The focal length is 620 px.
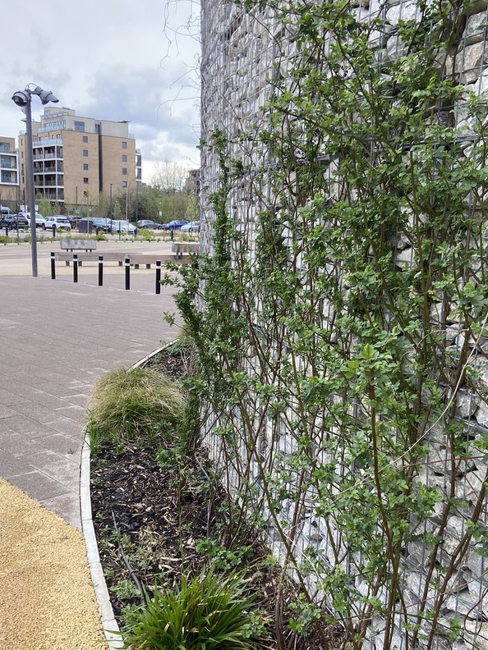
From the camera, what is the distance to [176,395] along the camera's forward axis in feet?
17.7

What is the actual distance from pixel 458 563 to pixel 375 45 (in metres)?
1.91

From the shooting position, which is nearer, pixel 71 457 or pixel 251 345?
pixel 251 345

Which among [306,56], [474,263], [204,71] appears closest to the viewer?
[474,263]

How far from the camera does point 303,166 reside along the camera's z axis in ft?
9.47

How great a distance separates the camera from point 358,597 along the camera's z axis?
2.24 meters

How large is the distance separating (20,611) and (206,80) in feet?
15.3

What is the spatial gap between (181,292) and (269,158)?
980 mm

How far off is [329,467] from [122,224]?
55.1 m

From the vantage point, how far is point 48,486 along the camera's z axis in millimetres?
4383

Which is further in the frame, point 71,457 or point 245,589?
point 71,457

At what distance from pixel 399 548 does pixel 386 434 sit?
0.39 m

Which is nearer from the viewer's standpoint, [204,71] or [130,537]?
[130,537]

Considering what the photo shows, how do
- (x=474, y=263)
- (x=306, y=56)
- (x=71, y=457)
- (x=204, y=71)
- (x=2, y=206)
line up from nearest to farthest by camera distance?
(x=474, y=263)
(x=306, y=56)
(x=71, y=457)
(x=204, y=71)
(x=2, y=206)

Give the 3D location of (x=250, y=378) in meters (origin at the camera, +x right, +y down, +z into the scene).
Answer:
(0.03, 0.27, 3.11)

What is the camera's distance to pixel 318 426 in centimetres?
262

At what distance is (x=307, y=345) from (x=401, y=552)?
856mm

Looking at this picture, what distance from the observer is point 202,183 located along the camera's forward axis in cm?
586

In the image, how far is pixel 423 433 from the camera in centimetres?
200

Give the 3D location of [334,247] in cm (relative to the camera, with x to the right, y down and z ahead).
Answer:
(35, -29, 237)

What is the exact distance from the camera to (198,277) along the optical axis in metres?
3.82

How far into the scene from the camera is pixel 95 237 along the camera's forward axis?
40.3 metres

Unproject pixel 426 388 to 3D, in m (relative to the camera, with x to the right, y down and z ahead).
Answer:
(0.61, 0.21, 2.04)
